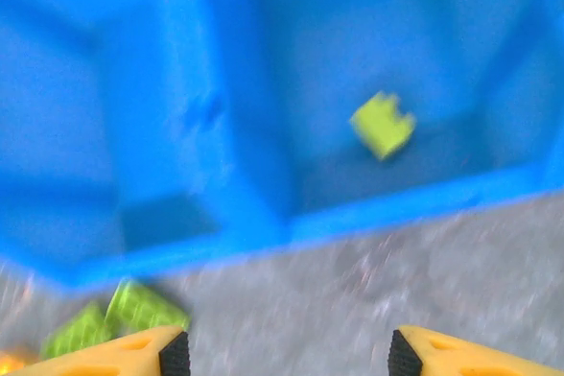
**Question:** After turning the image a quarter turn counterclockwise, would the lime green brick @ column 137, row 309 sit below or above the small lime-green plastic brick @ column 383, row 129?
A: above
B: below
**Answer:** B

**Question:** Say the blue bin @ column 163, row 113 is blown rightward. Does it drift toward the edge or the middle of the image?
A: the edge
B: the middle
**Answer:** B

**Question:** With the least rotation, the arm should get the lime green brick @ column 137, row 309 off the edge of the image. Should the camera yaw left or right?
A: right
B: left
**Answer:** A

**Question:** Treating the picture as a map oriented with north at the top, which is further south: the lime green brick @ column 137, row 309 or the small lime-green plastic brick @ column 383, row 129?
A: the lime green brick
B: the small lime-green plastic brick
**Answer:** A

